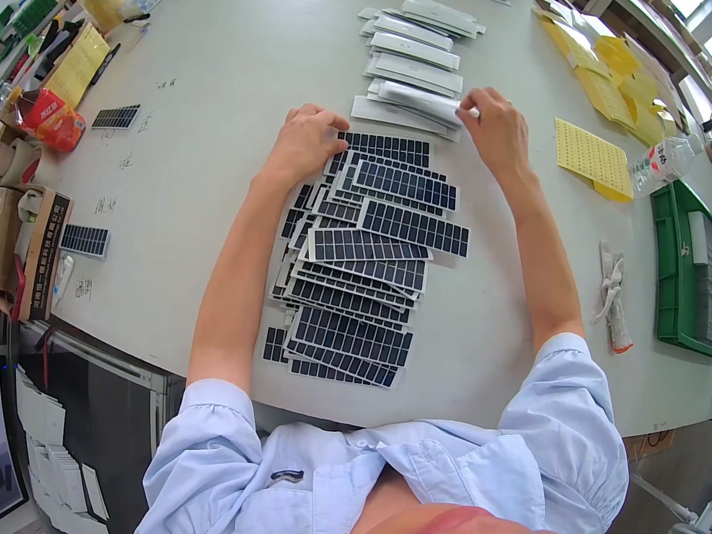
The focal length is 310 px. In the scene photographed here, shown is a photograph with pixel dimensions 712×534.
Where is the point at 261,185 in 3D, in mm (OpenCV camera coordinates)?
(-96, -85, 298)

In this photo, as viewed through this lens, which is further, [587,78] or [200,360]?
[587,78]

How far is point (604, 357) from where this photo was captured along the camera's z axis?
0.364 m

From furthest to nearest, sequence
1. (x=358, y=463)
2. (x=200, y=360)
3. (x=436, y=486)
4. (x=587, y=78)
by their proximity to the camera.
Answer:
(x=587, y=78) > (x=200, y=360) > (x=358, y=463) > (x=436, y=486)

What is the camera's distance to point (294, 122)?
12.75 inches

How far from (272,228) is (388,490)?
27.2 cm

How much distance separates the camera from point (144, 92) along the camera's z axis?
1.242 ft

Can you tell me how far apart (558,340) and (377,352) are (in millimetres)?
210

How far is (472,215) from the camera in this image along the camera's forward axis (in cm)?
37.1

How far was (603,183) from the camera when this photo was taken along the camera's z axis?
1.263 ft

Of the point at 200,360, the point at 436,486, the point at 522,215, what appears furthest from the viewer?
the point at 522,215

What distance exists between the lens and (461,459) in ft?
0.553

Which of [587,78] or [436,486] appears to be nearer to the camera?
[436,486]

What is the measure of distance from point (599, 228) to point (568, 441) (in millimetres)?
399

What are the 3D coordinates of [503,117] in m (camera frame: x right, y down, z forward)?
(0.164, -0.166, 0.280)

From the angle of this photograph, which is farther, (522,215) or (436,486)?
(522,215)

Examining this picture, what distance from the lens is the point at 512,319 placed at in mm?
366

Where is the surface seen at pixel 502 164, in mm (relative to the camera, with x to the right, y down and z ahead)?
(167, -118, 306)

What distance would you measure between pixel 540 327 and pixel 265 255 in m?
0.338

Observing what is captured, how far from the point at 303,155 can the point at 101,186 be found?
0.362 meters

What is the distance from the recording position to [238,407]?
0.232 meters

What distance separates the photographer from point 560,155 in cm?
40.7

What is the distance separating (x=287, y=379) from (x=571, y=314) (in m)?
0.352
